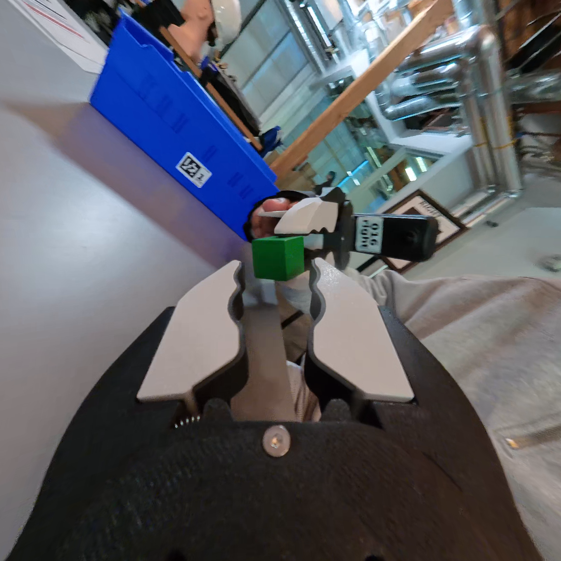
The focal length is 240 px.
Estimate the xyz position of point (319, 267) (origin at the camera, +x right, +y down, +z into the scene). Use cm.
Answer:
(1.9, -0.6, 11.7)

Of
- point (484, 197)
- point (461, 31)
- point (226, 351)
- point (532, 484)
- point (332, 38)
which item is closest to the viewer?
point (226, 351)

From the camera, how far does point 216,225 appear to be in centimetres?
36.0

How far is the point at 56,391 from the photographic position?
0.10 m

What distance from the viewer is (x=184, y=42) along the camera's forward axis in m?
1.30

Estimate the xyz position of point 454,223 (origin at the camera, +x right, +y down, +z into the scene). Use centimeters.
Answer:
(63.7, -21.0, 86.0)

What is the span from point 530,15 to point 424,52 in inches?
41.02

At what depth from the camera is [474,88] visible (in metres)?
2.09

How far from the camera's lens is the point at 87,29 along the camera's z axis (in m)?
0.46

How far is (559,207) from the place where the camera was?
2.31 m

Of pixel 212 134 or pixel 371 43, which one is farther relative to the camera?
pixel 371 43

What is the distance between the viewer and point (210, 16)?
1.25 metres

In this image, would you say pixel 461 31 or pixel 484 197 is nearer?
pixel 461 31

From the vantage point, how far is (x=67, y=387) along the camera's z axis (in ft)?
0.35

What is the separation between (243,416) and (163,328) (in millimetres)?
125

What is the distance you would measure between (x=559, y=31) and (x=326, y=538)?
3.86m

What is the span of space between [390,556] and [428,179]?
3.53m

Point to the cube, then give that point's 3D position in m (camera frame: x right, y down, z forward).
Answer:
(278,257), at (-0.002, -0.014, 0.145)
